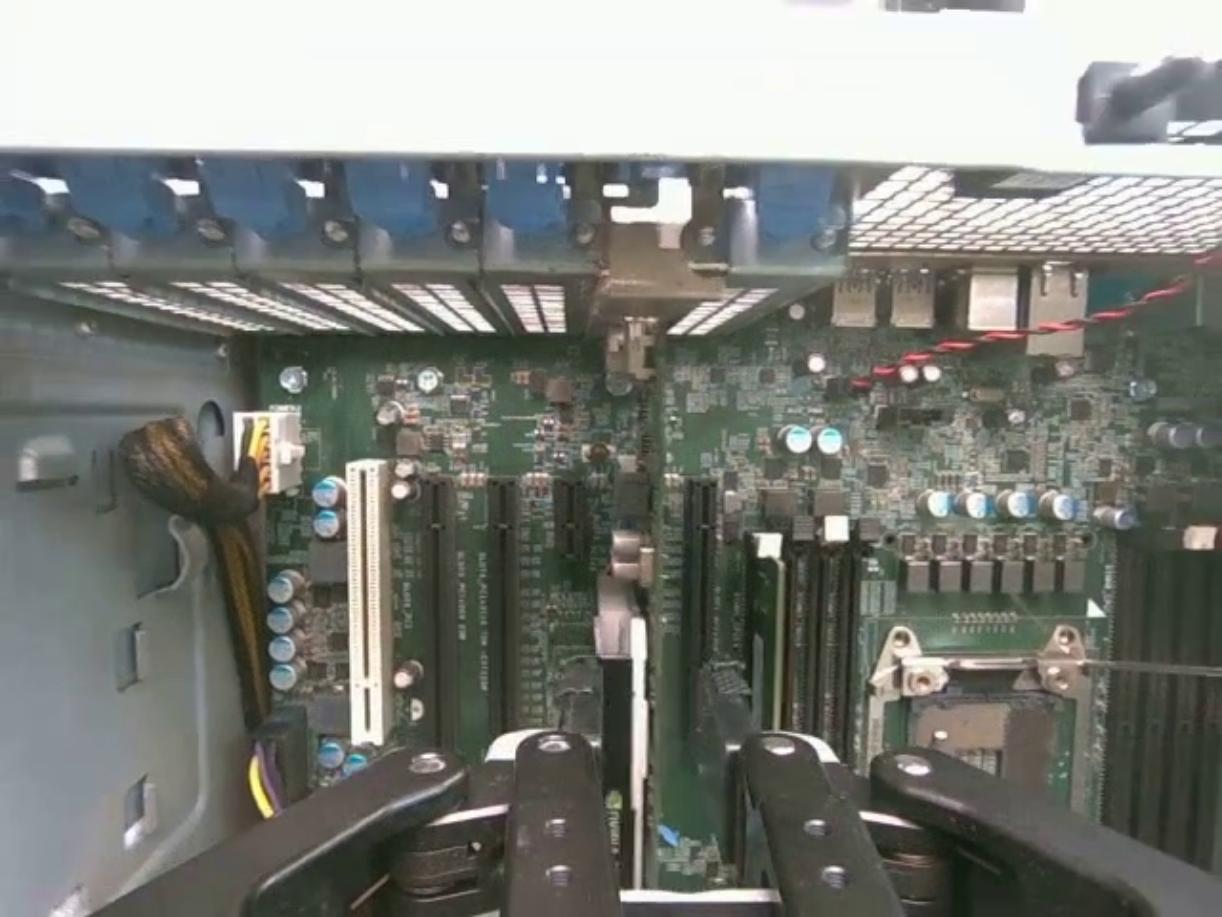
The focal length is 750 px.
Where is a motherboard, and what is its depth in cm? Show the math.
Location: (854, 539)
Endpoints: (269, 634), (1115, 551)
Apparent size = √((1115 - 269)² + (634 - 551)²) = 850 px
Real size ≈ 27.5 cm
Depth = focal length · real size / apparent size = 750 · 27.5 / 850 = 24.3 cm
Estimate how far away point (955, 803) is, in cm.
8.6
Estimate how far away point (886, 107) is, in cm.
8.5
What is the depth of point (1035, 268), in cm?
20.9
